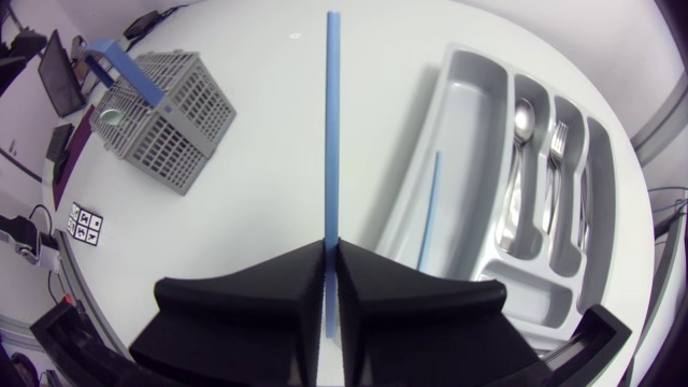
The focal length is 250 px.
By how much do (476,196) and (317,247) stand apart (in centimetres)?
21.0

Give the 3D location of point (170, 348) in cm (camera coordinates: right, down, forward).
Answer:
(-3.0, 3.1, 2.9)

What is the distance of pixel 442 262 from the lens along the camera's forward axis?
210 millimetres

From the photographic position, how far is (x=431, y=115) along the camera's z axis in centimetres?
21.5

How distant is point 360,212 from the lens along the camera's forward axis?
24.5 centimetres

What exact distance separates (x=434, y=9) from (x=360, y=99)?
0.317 m

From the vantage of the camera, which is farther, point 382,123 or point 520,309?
point 382,123

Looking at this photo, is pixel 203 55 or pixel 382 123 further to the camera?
pixel 203 55

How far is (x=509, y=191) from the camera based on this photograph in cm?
21.9

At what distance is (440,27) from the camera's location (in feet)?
1.160

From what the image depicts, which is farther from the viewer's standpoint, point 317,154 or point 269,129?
point 269,129

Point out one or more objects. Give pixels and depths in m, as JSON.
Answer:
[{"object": "long thin blue stick", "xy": [330, 128], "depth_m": 0.090}]

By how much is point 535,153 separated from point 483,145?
72 millimetres

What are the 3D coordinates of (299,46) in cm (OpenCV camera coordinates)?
(-6.0, -23.1, 37.2)

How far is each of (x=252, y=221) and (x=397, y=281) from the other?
0.230m

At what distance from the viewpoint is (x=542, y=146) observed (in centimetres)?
20.7

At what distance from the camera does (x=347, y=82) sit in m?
0.319

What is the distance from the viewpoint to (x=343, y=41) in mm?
361
